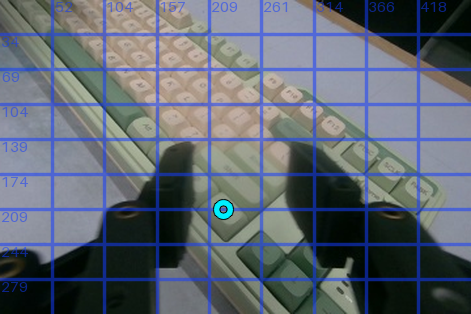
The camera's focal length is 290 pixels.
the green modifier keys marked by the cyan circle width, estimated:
2.3 centimeters
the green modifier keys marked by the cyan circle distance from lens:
15.0 centimeters
